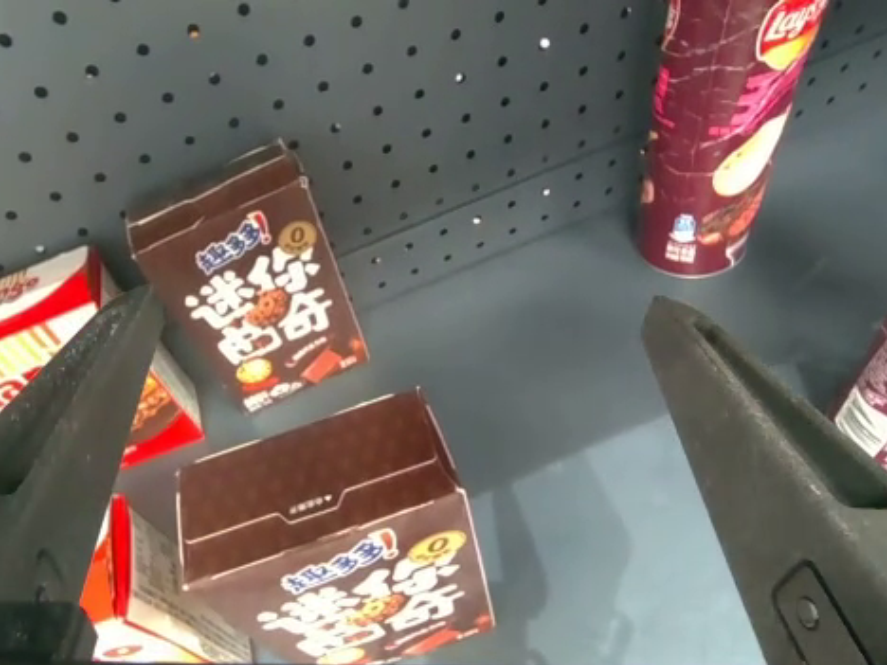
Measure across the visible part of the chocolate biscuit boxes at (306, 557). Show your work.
Actual size ≈ 8.8 cm
Endpoints: (195, 596), (467, 503)
Apparent size = √((467 − 195)² + (596 − 503)²) = 287 px
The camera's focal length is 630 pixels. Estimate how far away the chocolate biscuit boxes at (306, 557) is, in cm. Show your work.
Depth = focal length × actual size ÷ apparent size = 630 × 8.8 ÷ 287 = 19.3 cm
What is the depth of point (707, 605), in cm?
28.7
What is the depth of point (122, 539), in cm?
21.6
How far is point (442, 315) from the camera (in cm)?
42.5
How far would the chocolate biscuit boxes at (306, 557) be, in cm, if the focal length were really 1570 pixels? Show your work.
Depth = focal length × actual size ÷ apparent size = 1570 × 8.8 ÷ 287 = 48.1 cm
